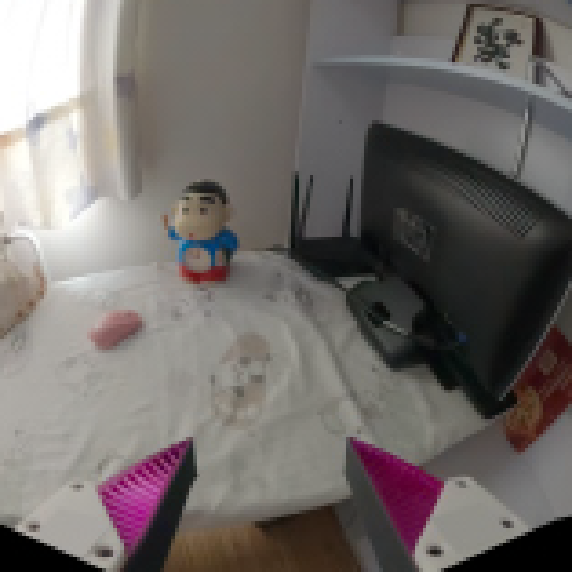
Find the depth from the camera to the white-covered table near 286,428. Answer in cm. 44.2 cm
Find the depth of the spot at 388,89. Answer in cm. 84.6 cm
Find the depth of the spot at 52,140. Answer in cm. 55.1 cm
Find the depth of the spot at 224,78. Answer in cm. 75.3 cm
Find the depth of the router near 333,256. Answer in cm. 81.1 cm
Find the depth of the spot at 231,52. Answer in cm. 70.9 cm
